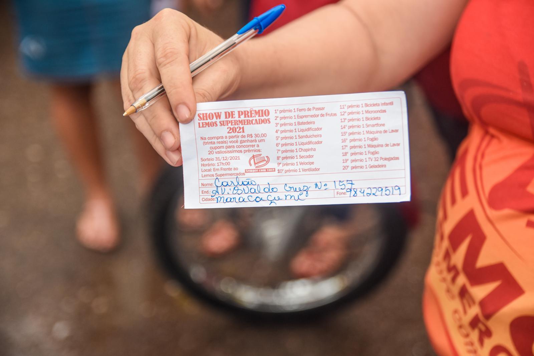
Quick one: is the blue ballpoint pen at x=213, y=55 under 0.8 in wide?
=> Yep.
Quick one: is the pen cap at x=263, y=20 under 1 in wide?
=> Yep.
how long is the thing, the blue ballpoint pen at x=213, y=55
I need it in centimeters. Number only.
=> 14.3
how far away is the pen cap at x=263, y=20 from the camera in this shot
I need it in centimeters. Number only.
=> 48.0
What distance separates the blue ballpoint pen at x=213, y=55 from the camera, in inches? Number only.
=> 18.7
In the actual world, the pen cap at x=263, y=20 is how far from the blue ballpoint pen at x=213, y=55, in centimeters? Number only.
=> 4.6
